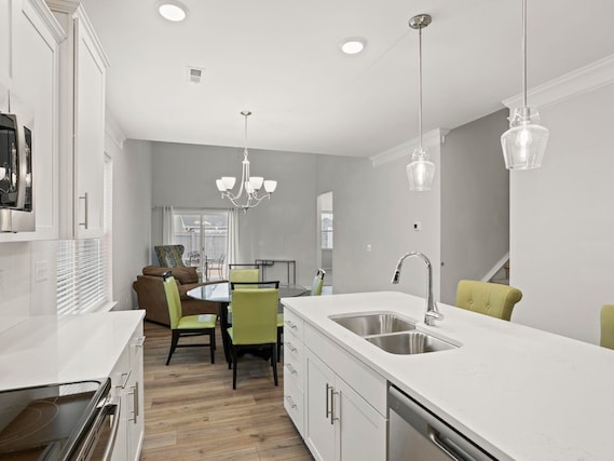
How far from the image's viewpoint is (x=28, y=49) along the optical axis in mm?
1275

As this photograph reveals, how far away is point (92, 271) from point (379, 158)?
163 inches

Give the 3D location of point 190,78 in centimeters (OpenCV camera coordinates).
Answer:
(-88, -115, 257)

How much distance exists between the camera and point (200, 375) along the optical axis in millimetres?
3350

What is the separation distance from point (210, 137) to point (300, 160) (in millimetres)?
4266

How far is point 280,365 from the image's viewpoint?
12.0 feet

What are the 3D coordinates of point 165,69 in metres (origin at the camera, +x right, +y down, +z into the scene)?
(-1.03, -1.16, 2.46)

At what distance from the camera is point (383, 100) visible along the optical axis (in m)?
3.19

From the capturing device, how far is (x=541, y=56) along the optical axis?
2473mm

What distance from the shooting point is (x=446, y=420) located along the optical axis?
39.1 inches

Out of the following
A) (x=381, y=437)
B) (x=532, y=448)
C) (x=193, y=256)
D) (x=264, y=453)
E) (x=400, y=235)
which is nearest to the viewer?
(x=532, y=448)

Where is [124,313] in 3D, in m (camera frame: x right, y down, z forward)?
(-1.15, 0.52, 2.12)

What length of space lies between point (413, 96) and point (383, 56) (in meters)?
0.83

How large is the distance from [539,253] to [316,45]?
100 inches

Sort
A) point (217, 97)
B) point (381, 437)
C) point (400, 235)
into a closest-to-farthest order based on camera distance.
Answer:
point (381, 437) → point (217, 97) → point (400, 235)

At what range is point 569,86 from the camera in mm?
2845

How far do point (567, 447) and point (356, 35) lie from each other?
7.00 feet

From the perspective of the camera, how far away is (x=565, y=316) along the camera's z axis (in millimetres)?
2870

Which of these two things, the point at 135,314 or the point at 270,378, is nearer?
the point at 135,314

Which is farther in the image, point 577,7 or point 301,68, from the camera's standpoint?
point 301,68

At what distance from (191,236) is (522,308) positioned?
6272 mm

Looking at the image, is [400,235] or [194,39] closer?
[194,39]

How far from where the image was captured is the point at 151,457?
6.93 feet
